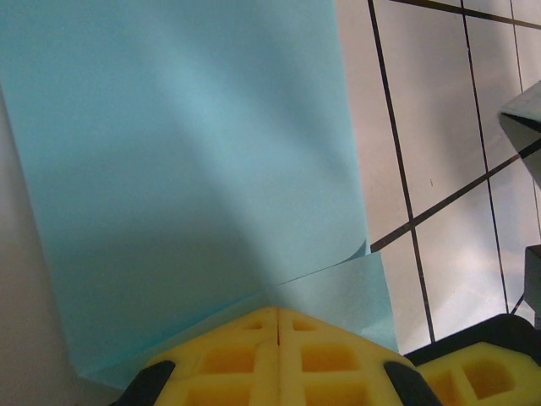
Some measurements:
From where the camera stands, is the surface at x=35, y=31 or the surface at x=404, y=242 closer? the surface at x=35, y=31
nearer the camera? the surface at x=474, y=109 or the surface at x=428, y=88 the surface at x=428, y=88
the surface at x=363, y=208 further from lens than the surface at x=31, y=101 yes
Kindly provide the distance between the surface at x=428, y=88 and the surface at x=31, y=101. 16.5 centimeters
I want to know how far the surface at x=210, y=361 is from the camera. 7.1 centimeters
